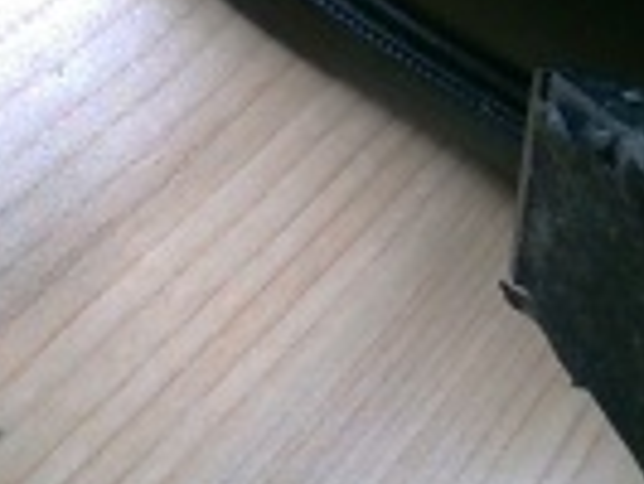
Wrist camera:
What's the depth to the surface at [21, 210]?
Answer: 136 mm.
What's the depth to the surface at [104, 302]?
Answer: 139 mm.
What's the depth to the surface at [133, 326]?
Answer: 140 mm.
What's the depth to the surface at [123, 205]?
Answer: 142 mm.
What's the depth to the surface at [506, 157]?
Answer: 159 mm.
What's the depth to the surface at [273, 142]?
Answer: 154 mm.
